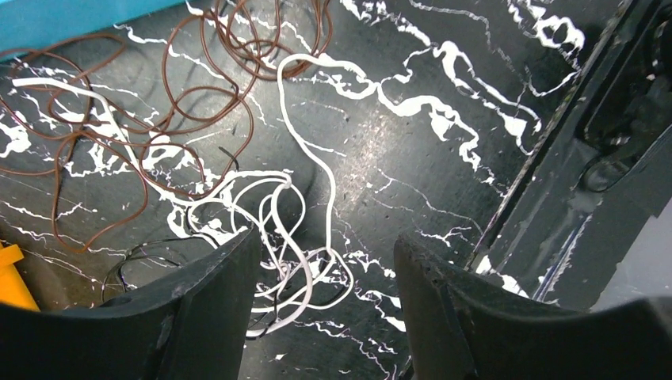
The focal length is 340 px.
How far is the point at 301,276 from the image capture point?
0.252 m

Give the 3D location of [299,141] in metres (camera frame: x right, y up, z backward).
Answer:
(-0.021, 0.035, -0.233)

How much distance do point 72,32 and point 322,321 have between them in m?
0.249

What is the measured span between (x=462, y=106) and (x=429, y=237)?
10.2cm

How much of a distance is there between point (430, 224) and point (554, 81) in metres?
0.147

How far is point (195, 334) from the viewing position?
7.5 centimetres

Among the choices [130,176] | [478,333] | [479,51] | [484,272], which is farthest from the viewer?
[484,272]

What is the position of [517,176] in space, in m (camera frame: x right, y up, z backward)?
(0.149, 0.013, -0.270)

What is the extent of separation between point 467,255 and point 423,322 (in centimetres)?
19.7

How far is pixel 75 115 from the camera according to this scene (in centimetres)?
21.2

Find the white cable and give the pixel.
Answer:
[323, 169]

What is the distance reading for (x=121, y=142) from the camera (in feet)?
0.718

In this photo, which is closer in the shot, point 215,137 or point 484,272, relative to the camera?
point 215,137

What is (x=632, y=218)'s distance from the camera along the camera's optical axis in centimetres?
29.2

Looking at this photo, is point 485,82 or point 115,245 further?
point 485,82

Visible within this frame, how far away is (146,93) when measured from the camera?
217 millimetres

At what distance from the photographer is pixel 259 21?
222 mm

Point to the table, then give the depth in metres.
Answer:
[413,182], 0.256 metres

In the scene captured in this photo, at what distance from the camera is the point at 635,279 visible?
0.991ft
